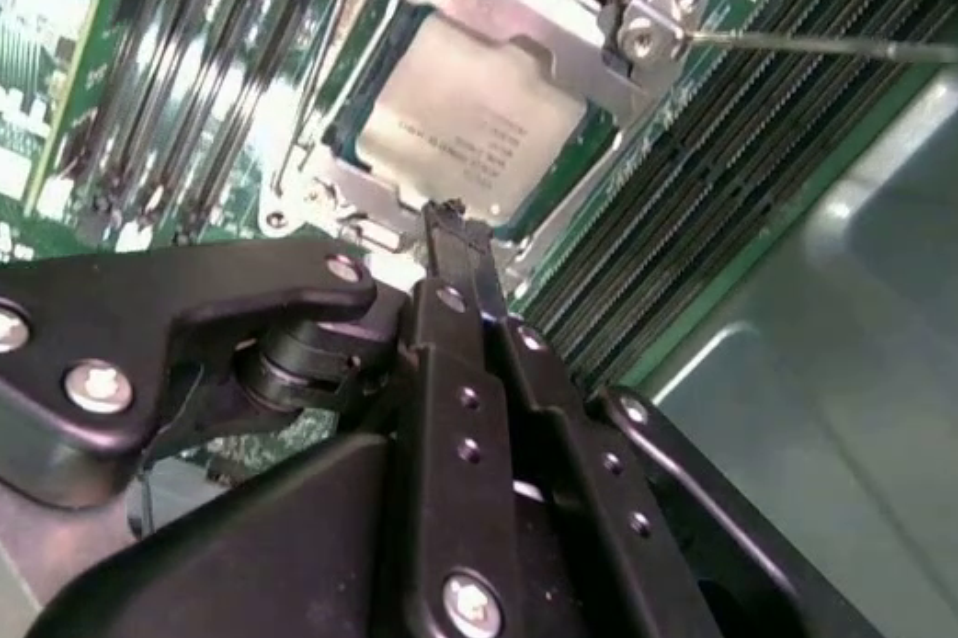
the cpu measured width: 4.3 cm
distance from camera to the cover: 14.6 cm
the cpu depth (from camera): 16.8 cm
